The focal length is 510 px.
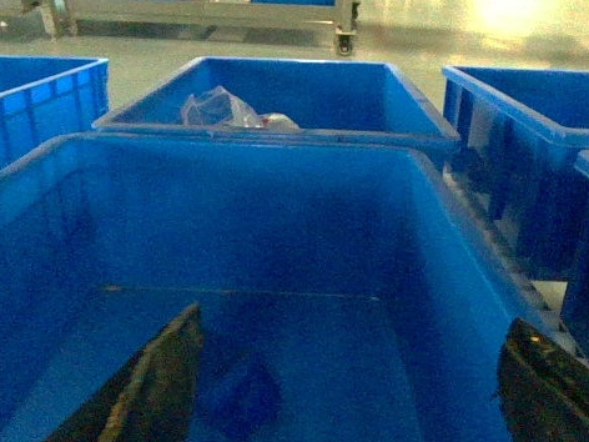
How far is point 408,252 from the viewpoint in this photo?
410 millimetres

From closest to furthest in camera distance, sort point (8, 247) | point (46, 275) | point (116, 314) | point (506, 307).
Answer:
point (506, 307)
point (8, 247)
point (46, 275)
point (116, 314)

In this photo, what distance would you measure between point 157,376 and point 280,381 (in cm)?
33.8

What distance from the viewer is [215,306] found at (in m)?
0.485

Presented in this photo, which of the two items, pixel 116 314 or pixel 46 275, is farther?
pixel 116 314

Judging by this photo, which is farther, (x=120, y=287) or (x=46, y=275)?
(x=120, y=287)

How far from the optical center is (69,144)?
443mm

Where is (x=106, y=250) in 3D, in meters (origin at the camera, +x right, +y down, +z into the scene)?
(-0.183, 0.029, 0.495)

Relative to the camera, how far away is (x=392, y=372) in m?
0.412

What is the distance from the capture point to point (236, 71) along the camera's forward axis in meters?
0.899

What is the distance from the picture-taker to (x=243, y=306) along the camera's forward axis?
0.484m

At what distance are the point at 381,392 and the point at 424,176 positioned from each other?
0.569ft

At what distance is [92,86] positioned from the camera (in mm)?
860

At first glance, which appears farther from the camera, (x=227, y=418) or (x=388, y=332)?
(x=388, y=332)

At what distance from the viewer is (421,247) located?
377 millimetres

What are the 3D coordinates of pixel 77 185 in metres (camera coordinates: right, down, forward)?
(-0.193, -0.032, 0.454)

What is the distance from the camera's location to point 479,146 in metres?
0.721

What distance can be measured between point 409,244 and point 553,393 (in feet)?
1.110

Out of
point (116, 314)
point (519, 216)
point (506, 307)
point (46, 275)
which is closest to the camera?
point (506, 307)

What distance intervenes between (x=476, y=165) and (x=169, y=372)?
71.4 centimetres

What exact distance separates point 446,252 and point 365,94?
62.1 cm

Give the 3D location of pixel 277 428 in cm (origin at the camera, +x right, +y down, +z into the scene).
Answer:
(-1.2, 15.2, 36.6)

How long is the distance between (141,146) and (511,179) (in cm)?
42.7
